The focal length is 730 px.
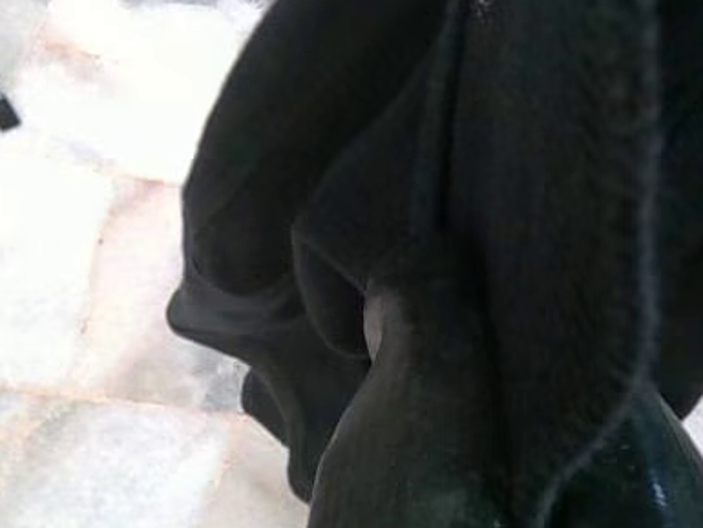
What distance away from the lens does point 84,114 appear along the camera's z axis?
839 millimetres

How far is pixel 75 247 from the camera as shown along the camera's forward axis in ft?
2.548

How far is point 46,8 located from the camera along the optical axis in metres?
0.888

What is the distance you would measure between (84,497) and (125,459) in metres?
0.044

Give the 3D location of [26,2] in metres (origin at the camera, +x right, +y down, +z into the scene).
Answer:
(-0.373, -0.302, 0.889)

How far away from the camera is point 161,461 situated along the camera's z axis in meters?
0.698

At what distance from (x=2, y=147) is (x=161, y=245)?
20.1 cm

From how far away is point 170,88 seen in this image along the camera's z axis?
86.2cm

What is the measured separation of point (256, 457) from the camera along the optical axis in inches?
27.86

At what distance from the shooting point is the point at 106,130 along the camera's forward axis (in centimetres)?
83.4

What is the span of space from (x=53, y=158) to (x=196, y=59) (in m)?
0.196

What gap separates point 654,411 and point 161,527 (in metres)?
0.677

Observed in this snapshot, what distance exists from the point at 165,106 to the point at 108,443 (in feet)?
1.221

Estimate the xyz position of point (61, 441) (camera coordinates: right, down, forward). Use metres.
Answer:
(-0.259, 0.160, 0.698)

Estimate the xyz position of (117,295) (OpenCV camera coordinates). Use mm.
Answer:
(-229, 31, 760)

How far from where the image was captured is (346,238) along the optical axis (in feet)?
0.384

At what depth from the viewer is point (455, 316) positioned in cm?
7.1
